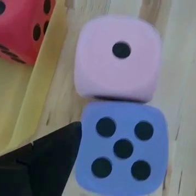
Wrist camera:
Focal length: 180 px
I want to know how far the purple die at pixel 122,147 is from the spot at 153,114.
About 1.5 inches.

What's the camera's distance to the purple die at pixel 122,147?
About 5.8 inches.

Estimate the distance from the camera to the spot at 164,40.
About 9.5 inches.

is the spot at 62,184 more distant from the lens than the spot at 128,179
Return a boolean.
False

